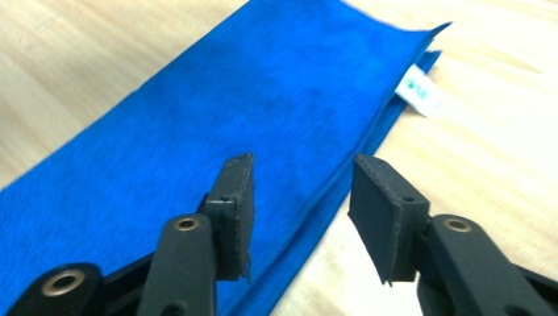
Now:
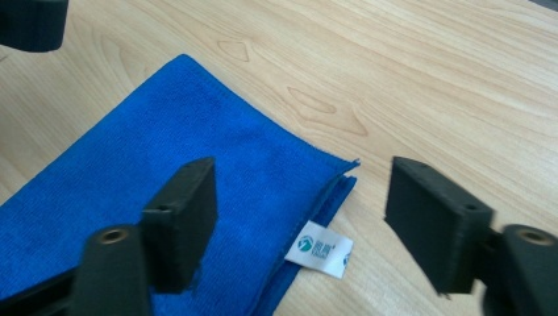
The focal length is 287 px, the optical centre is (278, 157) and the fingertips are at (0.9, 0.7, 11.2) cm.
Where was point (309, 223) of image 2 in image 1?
[413, 66]
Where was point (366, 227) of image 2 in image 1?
[451, 88]
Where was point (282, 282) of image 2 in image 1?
[390, 116]
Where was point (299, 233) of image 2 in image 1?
[405, 75]
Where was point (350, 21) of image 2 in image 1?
out of view
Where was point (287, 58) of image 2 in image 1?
out of view
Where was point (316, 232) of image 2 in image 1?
[418, 76]
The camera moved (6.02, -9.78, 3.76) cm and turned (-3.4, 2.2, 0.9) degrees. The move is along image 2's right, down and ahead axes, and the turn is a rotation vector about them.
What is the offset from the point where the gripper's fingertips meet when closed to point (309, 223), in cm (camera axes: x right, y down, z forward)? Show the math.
Match in image 1: (413, 66)
Lens distortion: small
Without the rotation = (413, 66) rotated by (3.4, -2.2, -0.9) degrees = (401, 47)
Disparity in y = 47 - 223 = -176 px
Pixels from centre = 47 - 157 = -110 px
Depth = (focal length * move down - pixels from centre * move ahead) / disparity = (287 * (-9.78) - (-110) * 3.76) / (-176) = (-2806.86 - (-413.6)) / (-176) = -2393.26 / (-176) = 13.6 cm
Right of the camera = (x - centre x) * depth / focal length = (309 - 278) * 13.6 / 287 = 1.5 cm
Down from the camera = (y - centre y) * depth / focal length = (223 - 157) * 13.6 / 287 = 3.1 cm
Offset = (right, down, depth) - fingertips = (1.5, 3.1, 13.6) - (0.9, 0.7, 11.2) = (0.6, 2.4, 2.4) cm
Between the fingers? no
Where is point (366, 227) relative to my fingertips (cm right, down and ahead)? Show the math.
Match in image 1: (451, 88)
Lens distortion: small
Without the rotation = (451, 88) rotated by (3.4, -2.2, -0.9) degrees = (438, 69)
Disparity in y = 69 - 227 = -158 px
Pixels from centre = 69 - 157 = -88 px
Depth = (focal length * move down - pixels from centre * move ahead) / disparity = (287 * (-9.78) - (-88) * 3.76) / (-158) = (-2806.86 - (-330.88)) / (-158) = -2475.98 / (-158) = 15.7 cm
Right of the camera = (x - centre x) * depth / focal length = (366 - 278) * 15.7 / 287 = 4.8 cm
Down from the camera = (y - centre y) * depth / focal length = (227 - 157) * 15.7 / 287 = 3.8 cm
Offset = (right, down, depth) - fingertips = (4.8, 3.8, 15.7) - (0.9, 0.7, 11.2) = (3.9, 3.1, 4.5) cm
Between the fingers? no
